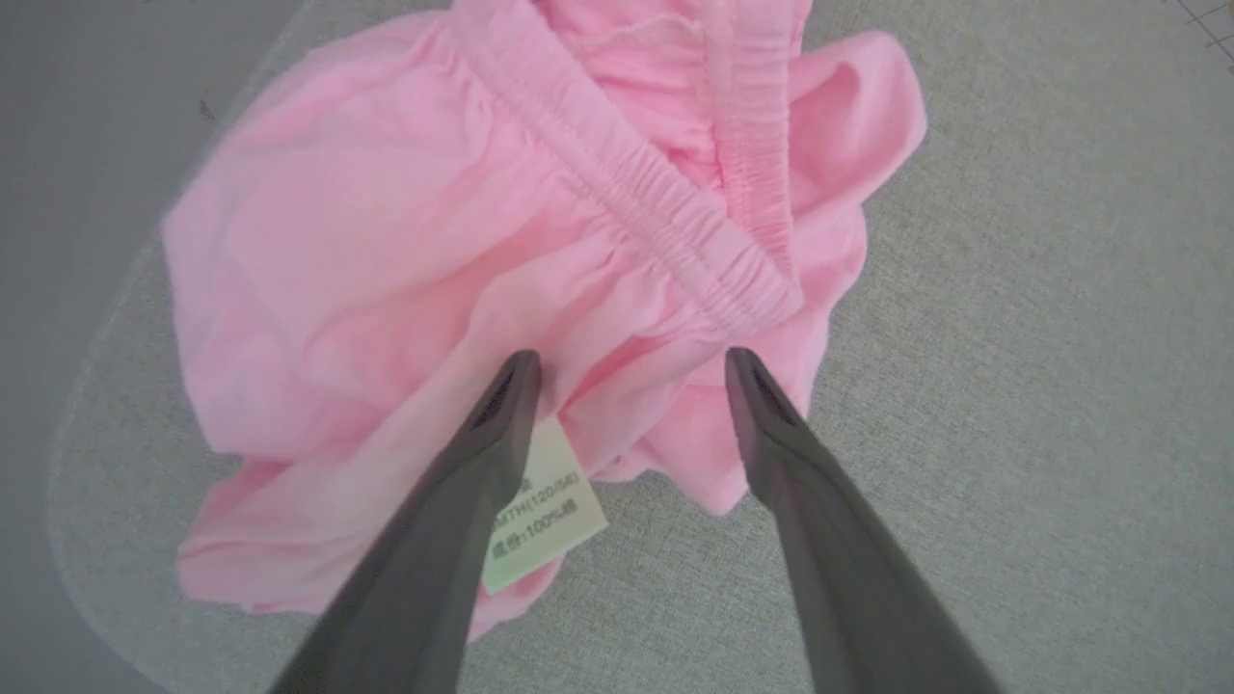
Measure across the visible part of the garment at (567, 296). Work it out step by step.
Actual span: about 18.4 cm
Endpoints: (174, 315), (851, 284)
Span in pixels = sqrt((851 - 174)^2 + (315 - 284)^2) = 678 px
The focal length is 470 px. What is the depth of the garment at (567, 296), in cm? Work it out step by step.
Depth = focal length * actual span / span in pixels = 470 * 18.4 / 678 = 12.8 cm
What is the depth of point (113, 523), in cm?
15.1
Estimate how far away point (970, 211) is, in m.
0.173
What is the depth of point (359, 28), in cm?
16.1
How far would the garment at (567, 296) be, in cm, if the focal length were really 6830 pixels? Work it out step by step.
Depth = focal length * actual span / span in pixels = 6830 * 18.4 / 678 = 185.4 cm
